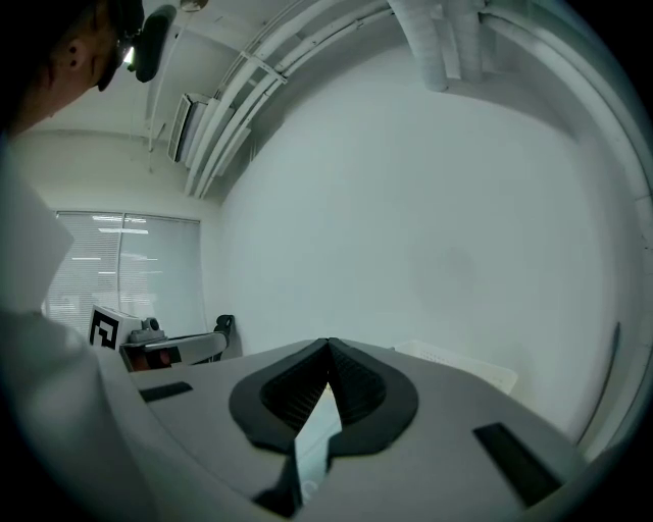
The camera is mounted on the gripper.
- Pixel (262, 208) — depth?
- 111 centimeters
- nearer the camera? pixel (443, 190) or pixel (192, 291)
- pixel (443, 190)
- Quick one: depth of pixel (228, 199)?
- 171 centimeters
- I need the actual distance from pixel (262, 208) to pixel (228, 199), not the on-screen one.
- 106 centimeters
